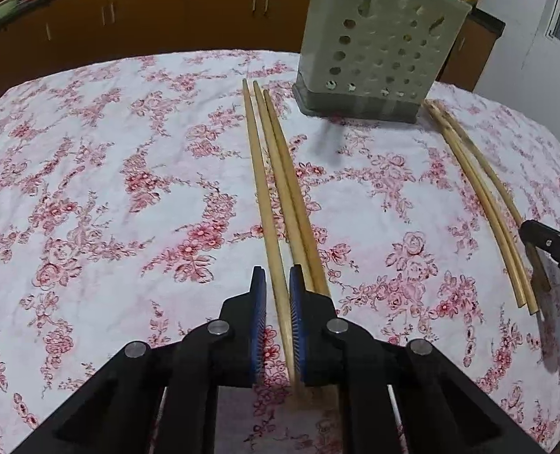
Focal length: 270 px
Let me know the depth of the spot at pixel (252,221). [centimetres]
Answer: 15.5
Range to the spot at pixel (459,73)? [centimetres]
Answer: 129.8
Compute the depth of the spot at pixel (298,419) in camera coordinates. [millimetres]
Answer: 99
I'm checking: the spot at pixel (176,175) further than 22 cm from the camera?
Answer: no
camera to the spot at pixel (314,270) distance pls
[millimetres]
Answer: 140
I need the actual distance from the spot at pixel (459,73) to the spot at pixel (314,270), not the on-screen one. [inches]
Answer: 76.6
